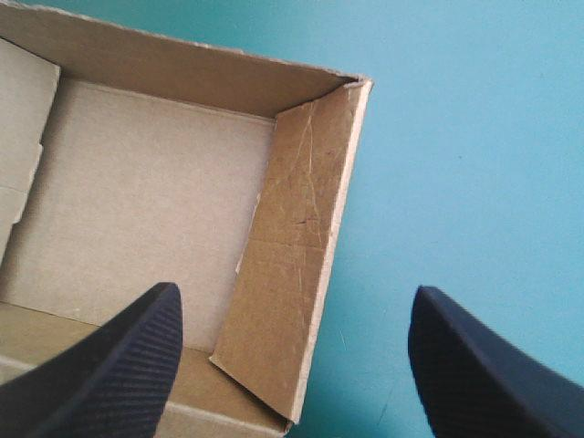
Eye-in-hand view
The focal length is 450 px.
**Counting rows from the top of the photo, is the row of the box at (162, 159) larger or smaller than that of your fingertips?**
The row number is smaller for the box at (162, 159).

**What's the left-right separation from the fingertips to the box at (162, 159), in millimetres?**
It's 98 millimetres left.

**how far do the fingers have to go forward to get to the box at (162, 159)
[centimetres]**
Close to 22.3 centimetres.

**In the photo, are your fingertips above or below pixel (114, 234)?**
The fingertips appear below pixel (114, 234) in the photo.

